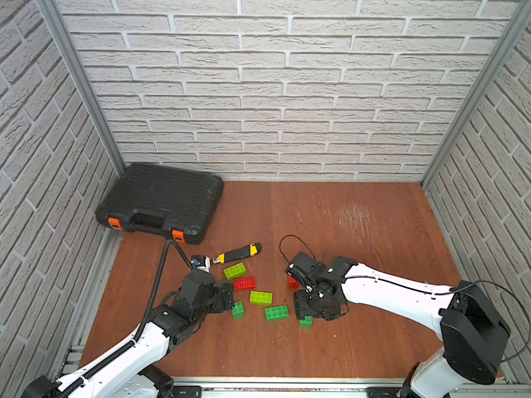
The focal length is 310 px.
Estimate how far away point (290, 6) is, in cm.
79.5
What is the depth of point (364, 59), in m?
0.908
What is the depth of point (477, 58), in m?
0.906
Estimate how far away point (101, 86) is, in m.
0.969
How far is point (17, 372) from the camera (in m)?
0.718
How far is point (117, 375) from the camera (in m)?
0.484
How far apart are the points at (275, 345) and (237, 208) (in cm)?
49.9
